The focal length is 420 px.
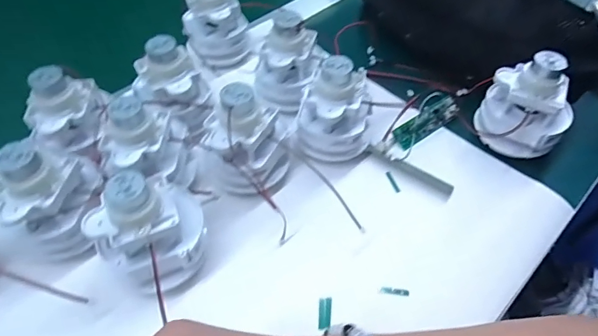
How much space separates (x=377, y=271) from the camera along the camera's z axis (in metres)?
0.312

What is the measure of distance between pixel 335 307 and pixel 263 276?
0.185ft

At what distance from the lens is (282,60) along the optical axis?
1.216 feet

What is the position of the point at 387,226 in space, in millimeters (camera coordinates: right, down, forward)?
(70, 46, 334)

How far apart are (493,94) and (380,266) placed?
7.40 inches

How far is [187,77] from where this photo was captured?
0.353 m

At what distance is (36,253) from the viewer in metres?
0.295

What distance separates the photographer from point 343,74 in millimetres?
327

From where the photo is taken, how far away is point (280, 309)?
293mm

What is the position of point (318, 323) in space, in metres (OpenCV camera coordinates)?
(0.013, 0.106, 0.287)

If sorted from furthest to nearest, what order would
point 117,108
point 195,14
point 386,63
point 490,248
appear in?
point 386,63
point 195,14
point 490,248
point 117,108

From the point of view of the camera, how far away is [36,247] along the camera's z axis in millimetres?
296

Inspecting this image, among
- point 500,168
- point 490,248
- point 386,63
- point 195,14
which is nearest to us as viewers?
point 490,248

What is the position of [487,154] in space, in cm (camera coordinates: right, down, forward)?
(17.1, -1.2, 38.3)

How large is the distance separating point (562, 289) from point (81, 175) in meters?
0.605

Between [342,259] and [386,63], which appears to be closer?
[342,259]

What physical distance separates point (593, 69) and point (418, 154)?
171mm

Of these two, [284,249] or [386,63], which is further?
[386,63]

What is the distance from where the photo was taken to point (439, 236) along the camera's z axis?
0.333 meters

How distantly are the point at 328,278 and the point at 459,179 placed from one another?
14.8 centimetres

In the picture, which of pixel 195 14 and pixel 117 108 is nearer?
pixel 117 108

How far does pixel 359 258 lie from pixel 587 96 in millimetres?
265

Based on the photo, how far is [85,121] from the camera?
1.085 ft
